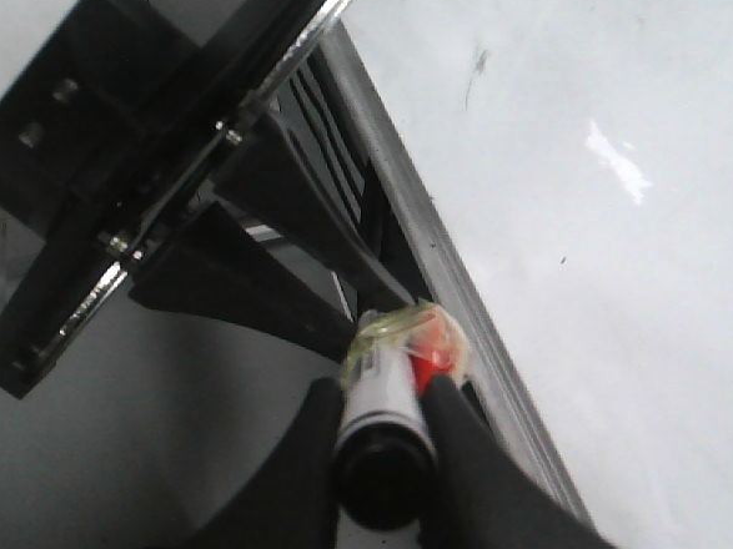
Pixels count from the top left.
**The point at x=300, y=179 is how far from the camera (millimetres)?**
161 mm

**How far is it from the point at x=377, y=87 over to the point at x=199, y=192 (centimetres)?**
17.9 cm

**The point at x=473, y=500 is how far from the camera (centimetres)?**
7.3 cm

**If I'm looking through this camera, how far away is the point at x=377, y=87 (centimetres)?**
33.7 cm

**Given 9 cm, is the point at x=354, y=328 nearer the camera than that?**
no

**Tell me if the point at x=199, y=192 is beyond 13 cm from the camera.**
yes

